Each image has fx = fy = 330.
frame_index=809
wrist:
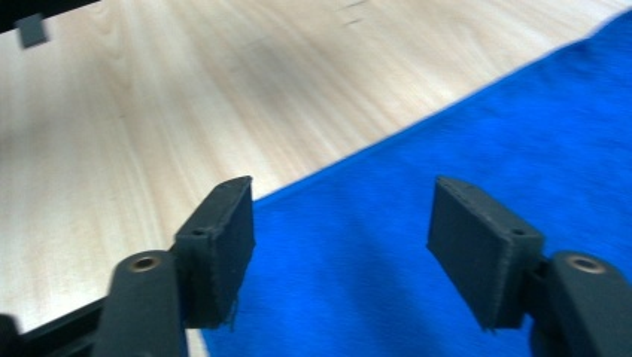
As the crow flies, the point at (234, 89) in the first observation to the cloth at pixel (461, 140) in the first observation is 14.8 cm.
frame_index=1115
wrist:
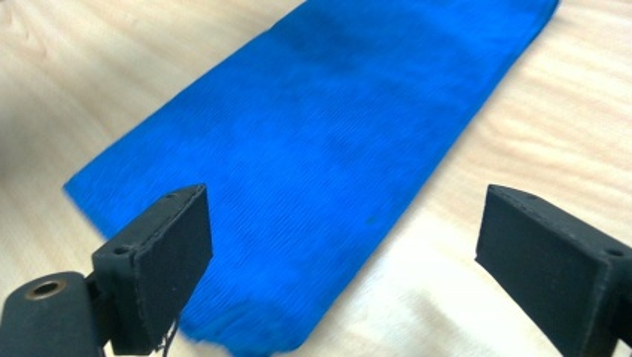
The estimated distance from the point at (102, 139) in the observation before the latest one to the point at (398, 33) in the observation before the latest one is 21.9 cm.
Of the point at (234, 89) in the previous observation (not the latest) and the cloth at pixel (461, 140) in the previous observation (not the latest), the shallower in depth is the cloth at pixel (461, 140) in the previous observation (not the latest).
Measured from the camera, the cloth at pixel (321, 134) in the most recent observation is 17.9 cm away.
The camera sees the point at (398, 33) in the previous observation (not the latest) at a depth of 24.2 cm.
